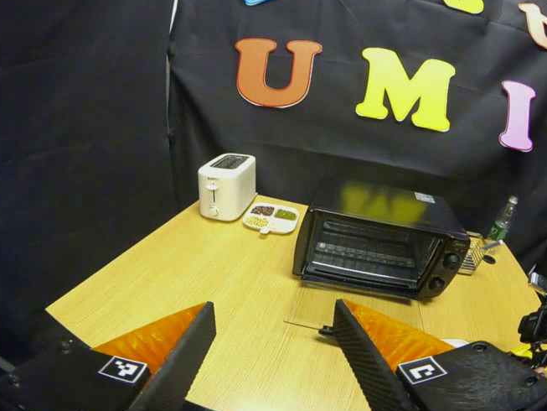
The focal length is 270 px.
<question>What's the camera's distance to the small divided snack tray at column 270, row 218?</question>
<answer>Approx. 0.768 meters.</answer>
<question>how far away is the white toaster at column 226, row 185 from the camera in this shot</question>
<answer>Approx. 0.694 meters.</answer>
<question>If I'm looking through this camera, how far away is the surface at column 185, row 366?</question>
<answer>Approx. 0.092 meters.</answer>
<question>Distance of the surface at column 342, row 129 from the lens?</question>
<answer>Approx. 0.861 meters.</answer>
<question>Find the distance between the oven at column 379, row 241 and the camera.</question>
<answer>Approx. 0.592 meters.</answer>
